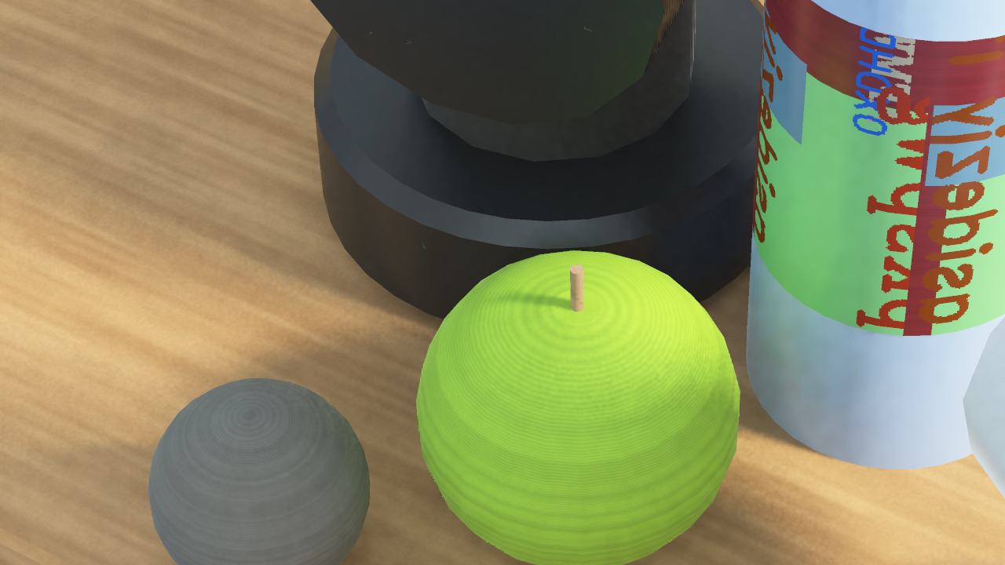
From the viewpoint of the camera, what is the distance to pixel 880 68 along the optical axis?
0.490 metres

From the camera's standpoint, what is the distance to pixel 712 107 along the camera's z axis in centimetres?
59.1

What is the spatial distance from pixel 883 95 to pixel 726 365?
66mm

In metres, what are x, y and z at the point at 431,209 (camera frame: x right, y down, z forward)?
(-0.015, -0.015, 0.574)

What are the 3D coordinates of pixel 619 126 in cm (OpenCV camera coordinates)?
(2.4, -3.2, 57.8)

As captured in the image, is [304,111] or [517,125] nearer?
[517,125]

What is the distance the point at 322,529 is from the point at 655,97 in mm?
121

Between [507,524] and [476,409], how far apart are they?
23 millimetres

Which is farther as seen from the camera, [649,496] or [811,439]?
[811,439]

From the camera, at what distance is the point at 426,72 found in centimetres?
55.5

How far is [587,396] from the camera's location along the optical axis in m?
0.510

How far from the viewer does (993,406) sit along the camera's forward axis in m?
0.449

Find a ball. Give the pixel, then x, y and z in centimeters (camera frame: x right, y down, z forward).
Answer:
(259, 479), at (-4.5, 3.7, 51.7)

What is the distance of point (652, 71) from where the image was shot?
0.573 meters

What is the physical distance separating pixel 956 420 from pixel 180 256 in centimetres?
17.5

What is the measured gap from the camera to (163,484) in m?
0.525

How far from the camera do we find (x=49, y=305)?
1.981ft

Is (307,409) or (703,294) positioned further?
(703,294)
